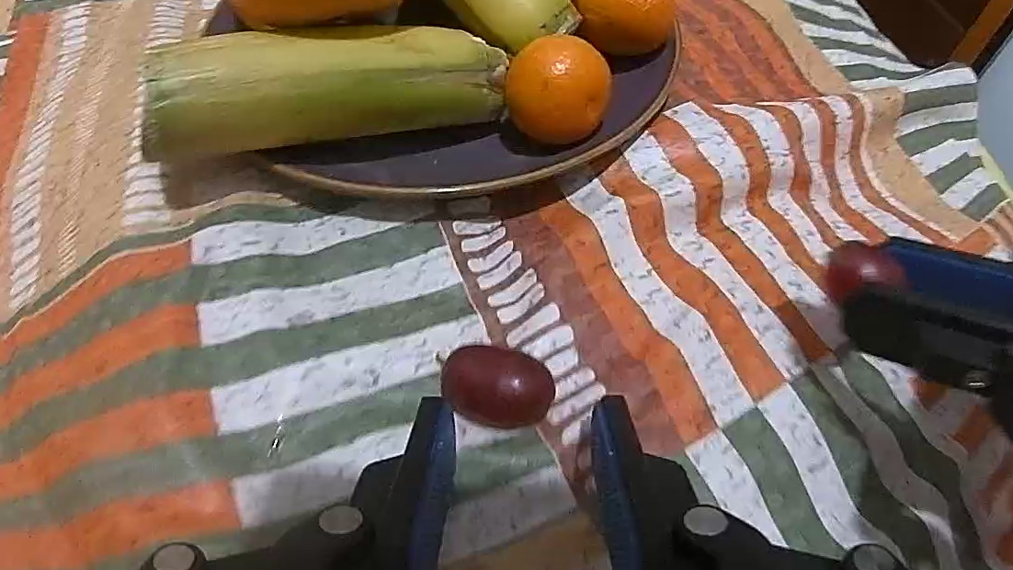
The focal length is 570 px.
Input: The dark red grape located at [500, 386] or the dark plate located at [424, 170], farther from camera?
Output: the dark plate
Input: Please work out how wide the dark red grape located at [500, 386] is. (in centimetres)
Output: around 3 centimetres
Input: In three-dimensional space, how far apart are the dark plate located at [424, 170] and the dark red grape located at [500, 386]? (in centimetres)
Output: around 7 centimetres
